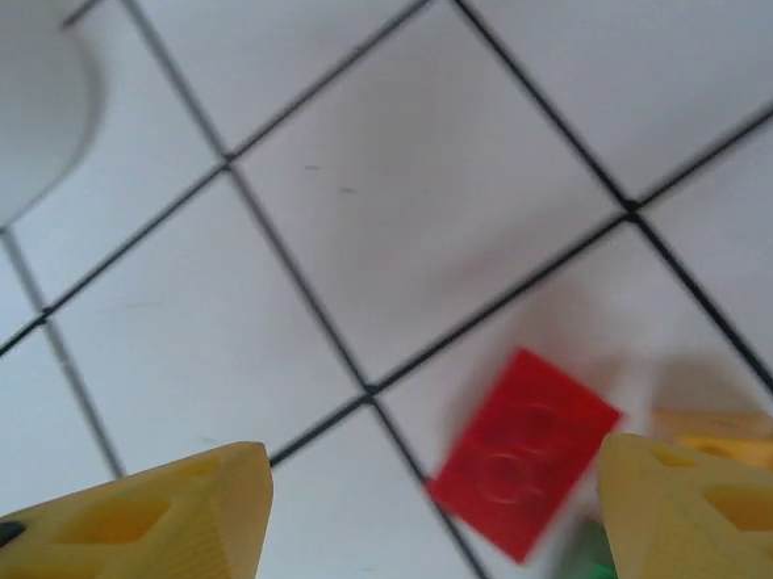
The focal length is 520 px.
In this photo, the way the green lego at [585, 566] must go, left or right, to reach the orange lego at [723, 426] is right.
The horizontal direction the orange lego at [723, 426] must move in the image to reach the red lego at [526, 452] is left.
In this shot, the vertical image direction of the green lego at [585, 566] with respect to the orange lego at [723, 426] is down.
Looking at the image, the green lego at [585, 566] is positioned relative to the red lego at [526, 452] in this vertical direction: down.
